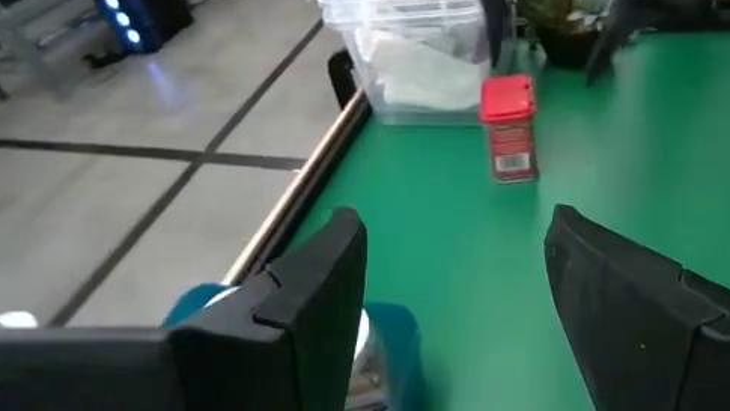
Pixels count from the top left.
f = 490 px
forward fingertip travel left to the paprika tin at (506, 113) ... 32.7cm
end effector lateral offset to the paprika tin at (506, 113) ... 7.5cm to the right
